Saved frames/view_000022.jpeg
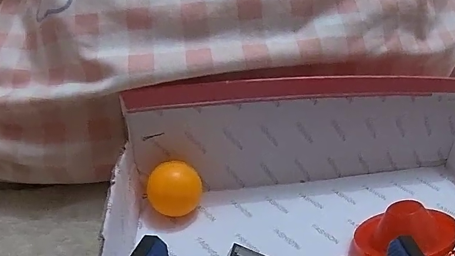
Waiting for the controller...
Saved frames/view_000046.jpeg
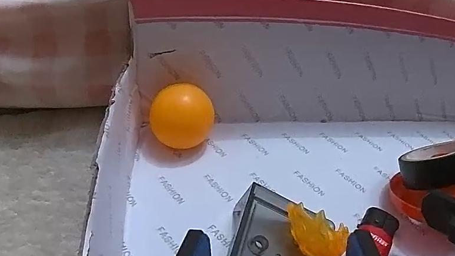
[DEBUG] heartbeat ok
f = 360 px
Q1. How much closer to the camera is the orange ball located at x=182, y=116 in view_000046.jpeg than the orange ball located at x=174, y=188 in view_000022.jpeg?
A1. 35 millimetres

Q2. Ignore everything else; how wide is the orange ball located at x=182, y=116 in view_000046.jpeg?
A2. 39 millimetres

